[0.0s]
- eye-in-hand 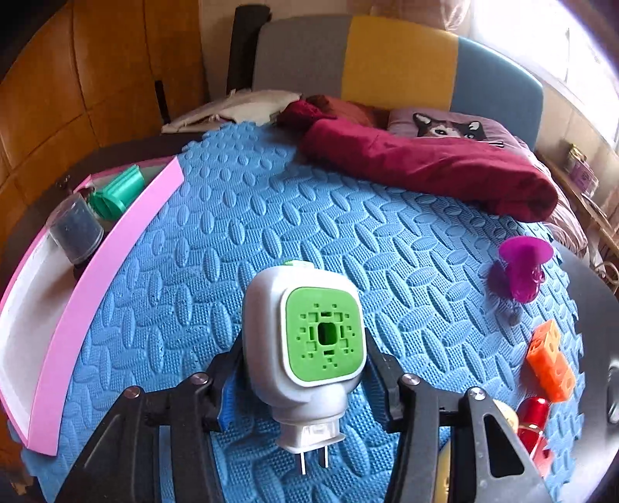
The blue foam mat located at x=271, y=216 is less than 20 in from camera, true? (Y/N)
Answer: Y.
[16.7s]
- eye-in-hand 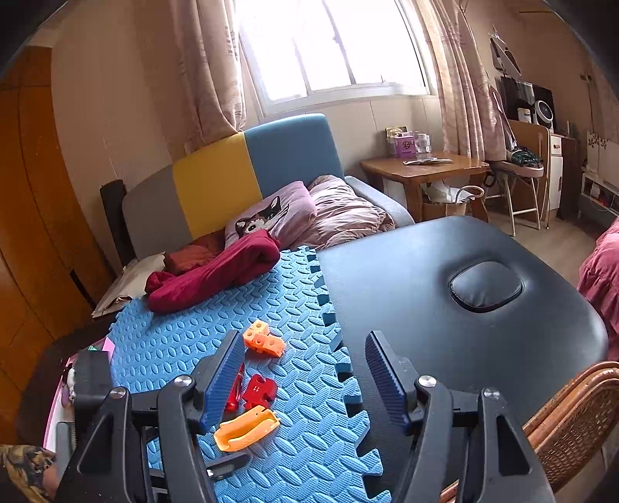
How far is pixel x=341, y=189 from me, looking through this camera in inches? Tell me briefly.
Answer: Pixel x=341, y=189 lies at roughly 30.3 in from the camera.
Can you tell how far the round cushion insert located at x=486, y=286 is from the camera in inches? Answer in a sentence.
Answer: Measured from the camera, the round cushion insert located at x=486, y=286 is 12.9 in away.
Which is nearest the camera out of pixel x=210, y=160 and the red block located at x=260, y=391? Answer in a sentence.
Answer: Of pixel x=210, y=160 and the red block located at x=260, y=391, the shallower in depth is the red block located at x=260, y=391.
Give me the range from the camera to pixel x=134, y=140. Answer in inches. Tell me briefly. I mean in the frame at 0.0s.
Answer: Along the camera's viewing axis, pixel x=134, y=140 is 17.4 in out.
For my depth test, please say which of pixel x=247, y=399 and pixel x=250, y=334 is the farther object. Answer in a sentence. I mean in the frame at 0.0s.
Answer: In terms of distance to the camera, between pixel x=247, y=399 and pixel x=250, y=334 the larger belongs to pixel x=247, y=399.
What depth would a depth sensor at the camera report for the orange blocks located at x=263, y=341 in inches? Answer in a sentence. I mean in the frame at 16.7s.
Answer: The picture puts the orange blocks located at x=263, y=341 at a depth of 11.8 in.
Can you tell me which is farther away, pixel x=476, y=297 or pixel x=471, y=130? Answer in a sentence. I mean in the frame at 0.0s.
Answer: Of the two, pixel x=476, y=297 and pixel x=471, y=130, the farther is pixel x=471, y=130.
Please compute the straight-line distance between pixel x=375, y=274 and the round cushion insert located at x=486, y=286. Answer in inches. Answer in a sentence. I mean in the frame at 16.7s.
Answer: Going straight from pixel x=375, y=274 to the round cushion insert located at x=486, y=286 covers 8.3 in.
